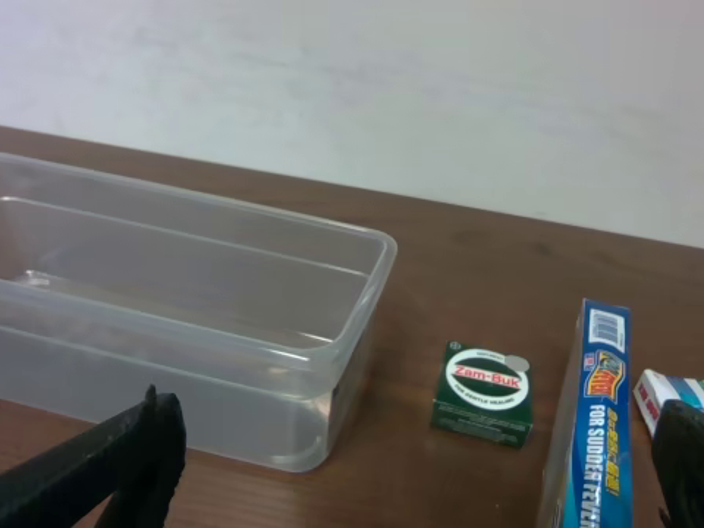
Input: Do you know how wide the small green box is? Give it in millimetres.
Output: 60
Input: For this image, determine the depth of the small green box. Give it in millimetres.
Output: 296
